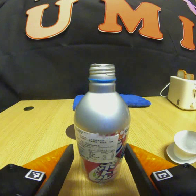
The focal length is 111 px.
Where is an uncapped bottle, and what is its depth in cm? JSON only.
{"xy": [102, 118], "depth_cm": 9.2}
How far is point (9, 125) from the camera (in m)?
0.285
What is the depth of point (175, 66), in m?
0.489
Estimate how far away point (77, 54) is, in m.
0.456
